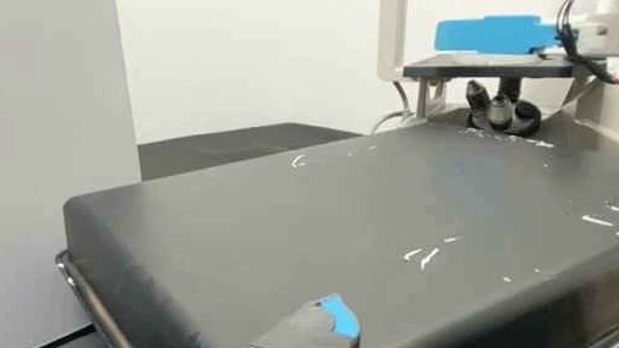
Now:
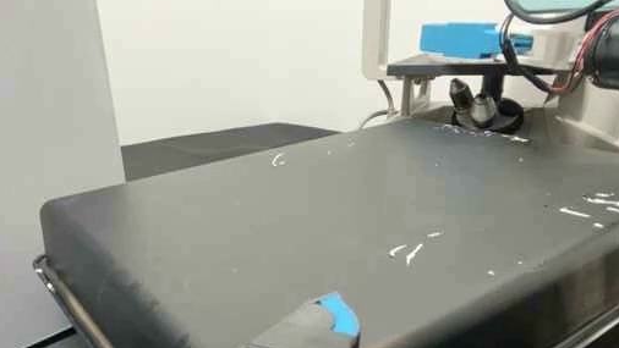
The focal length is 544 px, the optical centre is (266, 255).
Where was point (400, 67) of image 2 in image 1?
[418, 68]
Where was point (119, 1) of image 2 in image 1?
[136, 1]
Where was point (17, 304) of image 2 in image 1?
[35, 302]
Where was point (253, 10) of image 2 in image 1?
[269, 10]
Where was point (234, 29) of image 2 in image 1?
[249, 29]
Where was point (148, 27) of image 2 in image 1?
[164, 27]
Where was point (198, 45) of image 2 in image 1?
[214, 45]
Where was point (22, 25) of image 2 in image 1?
[42, 26]
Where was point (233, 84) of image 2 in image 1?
[247, 84]
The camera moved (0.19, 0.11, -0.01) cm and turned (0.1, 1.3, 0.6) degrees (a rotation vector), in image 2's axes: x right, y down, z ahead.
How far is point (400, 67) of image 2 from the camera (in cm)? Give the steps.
In image 1: (418, 68)
Lens distortion: small
Without the rotation = (418, 68) rotated by (-0.1, -1.3, -0.6) degrees = (403, 69)
Disparity in x = 403 - 400 = 3 px, too small to triangulate
Depth by eye ≈ 57.8 cm
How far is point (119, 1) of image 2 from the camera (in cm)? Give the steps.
In image 1: (136, 1)
Lens distortion: small
Without the rotation = (136, 1) rotated by (-0.1, -1.3, -0.6) degrees = (120, 2)
Disparity in x = 120 - 119 = 1 px, too small to triangulate
Depth by eye ≈ 110.1 cm
